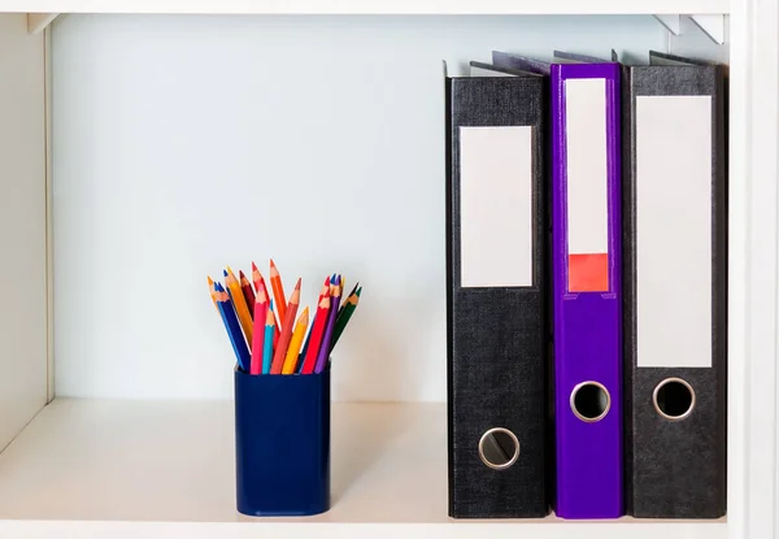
The depth of point (414, 209) is 1429 millimetres.
distance from the blue pencil holder at (282, 443) to the purple binder at (583, 282) is roughly 243 millimetres
In camera coordinates, the purple binder at (583, 282) has a depth of 1095 millimetres.
In this image, the depth of the white paper tab above binder at (673, 231) is roughly 1085 millimetres.
The distance between the lens and the blue pencil holder is 1117 millimetres.
